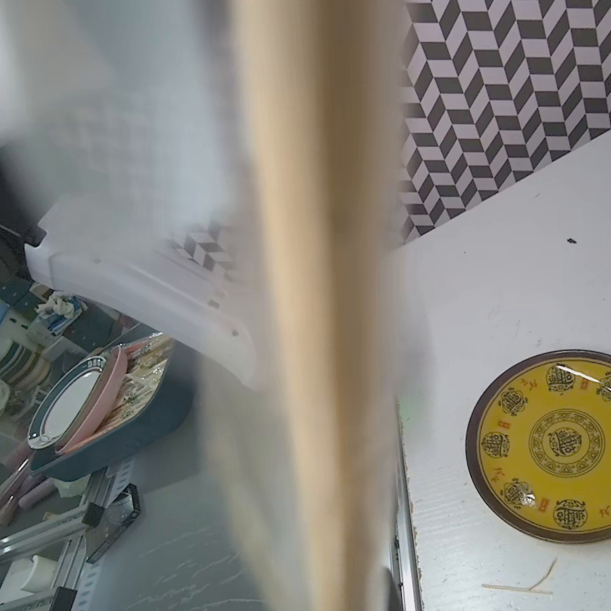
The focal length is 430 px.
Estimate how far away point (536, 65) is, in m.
0.484
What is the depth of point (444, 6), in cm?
44.9
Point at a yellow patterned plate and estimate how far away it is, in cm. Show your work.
Pixel: (575, 426)
Endpoints: (574, 350), (574, 542)
Apparent size = 542 - 350 = 192 px
Real size: about 14.9 cm
Depth = focal length * real size / apparent size = 430 * 14.9 / 192 = 33.4 cm
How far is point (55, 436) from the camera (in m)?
0.719
